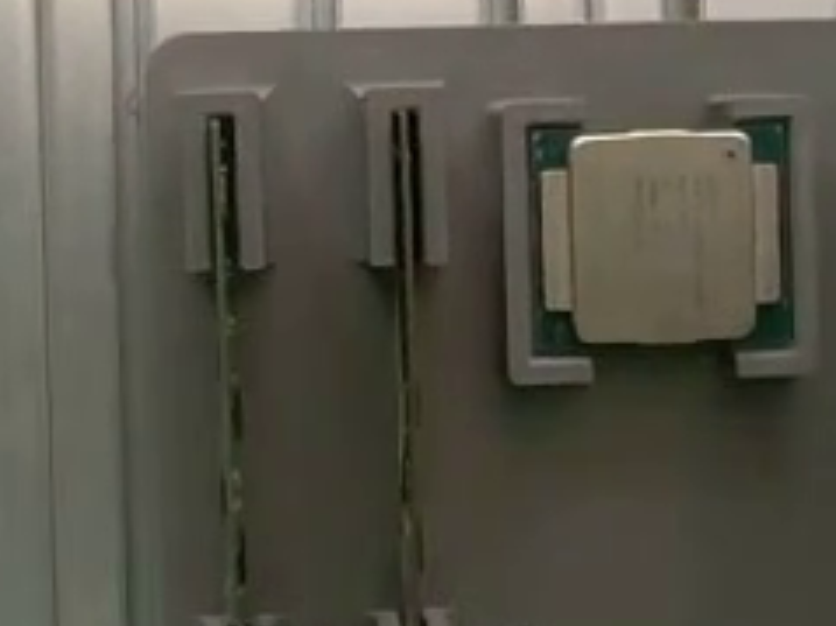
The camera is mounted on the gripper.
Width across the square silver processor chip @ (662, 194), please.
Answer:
0.038 meters.
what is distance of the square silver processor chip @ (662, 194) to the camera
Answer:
0.281 meters.
